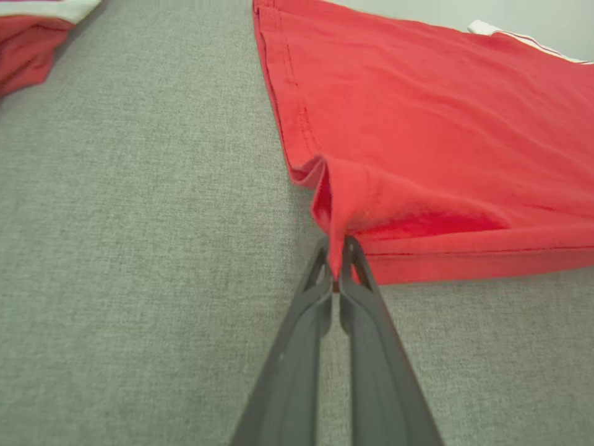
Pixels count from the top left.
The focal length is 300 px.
Distance of the spot at pixel (101, 126) from the lens in millimetres? 164 millimeters
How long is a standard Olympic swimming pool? 50 metres
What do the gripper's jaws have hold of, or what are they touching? A corner of red cloth
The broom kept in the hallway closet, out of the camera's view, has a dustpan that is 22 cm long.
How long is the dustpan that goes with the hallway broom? 22 cm
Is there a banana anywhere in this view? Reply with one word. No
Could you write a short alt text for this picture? A robot gripper meets the edge of a piece of red fabric lying on a grey-green surface.
